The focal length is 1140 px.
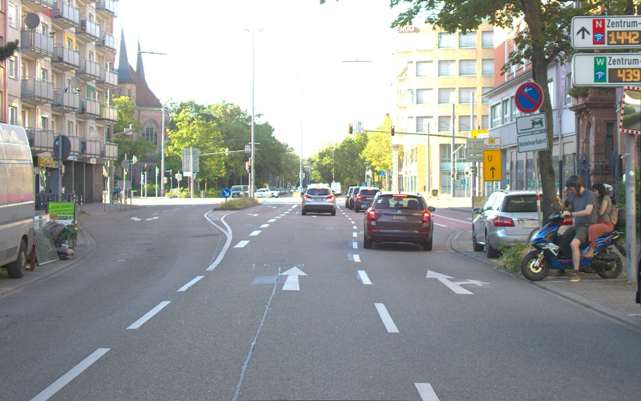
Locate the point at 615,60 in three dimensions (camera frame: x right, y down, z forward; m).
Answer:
(4.61, -2.10, 17.76)

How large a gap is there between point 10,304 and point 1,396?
23.9 ft

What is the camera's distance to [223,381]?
28.5 ft

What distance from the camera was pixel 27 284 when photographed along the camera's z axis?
60.4 ft

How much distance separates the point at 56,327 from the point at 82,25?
6909 cm

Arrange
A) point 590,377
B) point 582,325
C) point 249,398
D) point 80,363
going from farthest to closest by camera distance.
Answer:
point 582,325 → point 80,363 → point 590,377 → point 249,398

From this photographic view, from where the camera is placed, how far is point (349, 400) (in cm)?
803

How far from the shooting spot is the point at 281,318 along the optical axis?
12.7m

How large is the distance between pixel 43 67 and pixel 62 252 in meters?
46.2

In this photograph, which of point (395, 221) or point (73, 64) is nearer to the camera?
point (395, 221)

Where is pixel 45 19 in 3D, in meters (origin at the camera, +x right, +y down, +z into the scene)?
(-15.49, -9.99, 65.06)

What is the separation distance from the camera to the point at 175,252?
87.0 ft

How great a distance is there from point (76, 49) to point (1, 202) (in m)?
57.6

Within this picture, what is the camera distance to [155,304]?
14.7m

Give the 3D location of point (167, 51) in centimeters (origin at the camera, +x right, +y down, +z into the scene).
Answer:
(-811, -769, 6128)

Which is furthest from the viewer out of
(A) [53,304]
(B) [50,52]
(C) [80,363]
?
(B) [50,52]

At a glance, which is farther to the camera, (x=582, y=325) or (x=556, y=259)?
(x=556, y=259)

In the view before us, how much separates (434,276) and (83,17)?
59715 millimetres

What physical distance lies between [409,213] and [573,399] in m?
19.3

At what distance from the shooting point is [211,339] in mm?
11209

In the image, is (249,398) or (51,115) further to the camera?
(51,115)

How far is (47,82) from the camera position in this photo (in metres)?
65.6

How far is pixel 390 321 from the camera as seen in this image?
41.2ft
